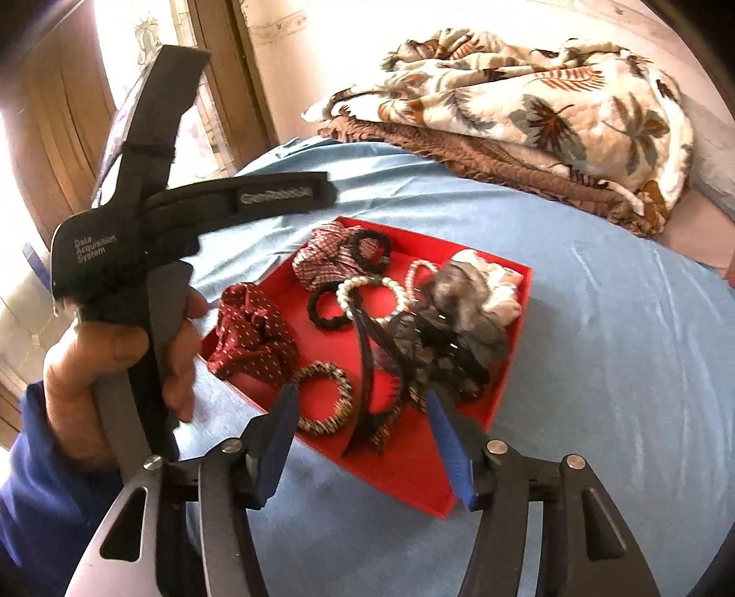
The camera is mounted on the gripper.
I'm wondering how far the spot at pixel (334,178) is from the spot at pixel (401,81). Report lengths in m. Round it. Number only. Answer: 0.29
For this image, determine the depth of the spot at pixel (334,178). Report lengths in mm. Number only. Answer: 506
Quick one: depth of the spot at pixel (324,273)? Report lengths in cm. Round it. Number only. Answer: 29
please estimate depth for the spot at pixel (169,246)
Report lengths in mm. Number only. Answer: 82
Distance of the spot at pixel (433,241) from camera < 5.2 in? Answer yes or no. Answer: No.
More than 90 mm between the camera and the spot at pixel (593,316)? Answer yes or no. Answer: Yes.
